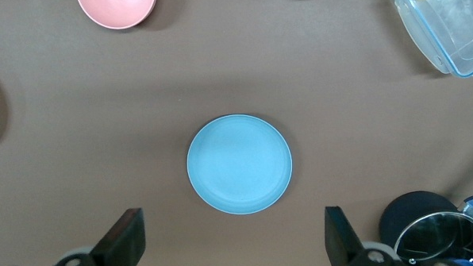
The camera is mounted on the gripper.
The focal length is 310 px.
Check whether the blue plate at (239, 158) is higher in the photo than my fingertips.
Yes.

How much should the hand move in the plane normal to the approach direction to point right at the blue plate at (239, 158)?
Shift 1.8cm to the left and 10.4cm down.

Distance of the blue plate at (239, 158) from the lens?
I'd estimate 59.9cm.

